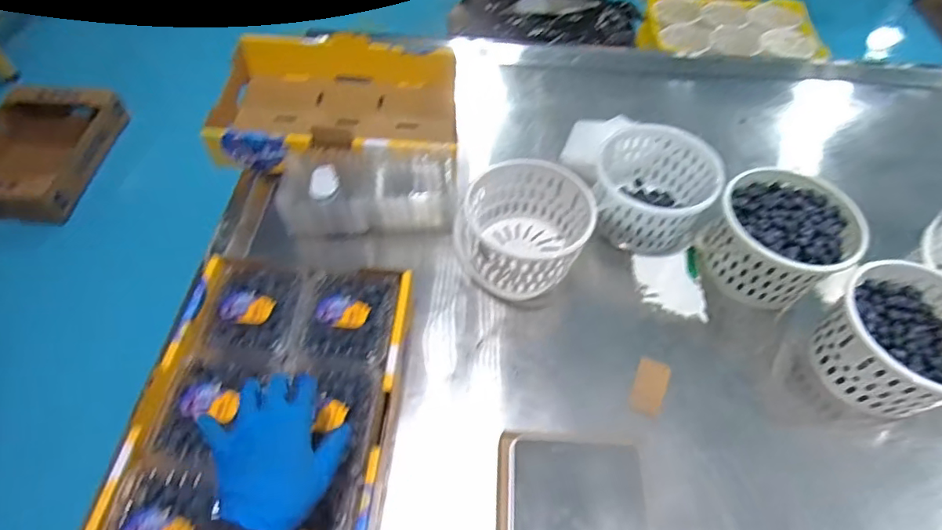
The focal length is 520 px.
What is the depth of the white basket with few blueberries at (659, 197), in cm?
79.6
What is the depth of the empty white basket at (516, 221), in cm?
74.4
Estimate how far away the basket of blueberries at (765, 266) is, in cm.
74.0
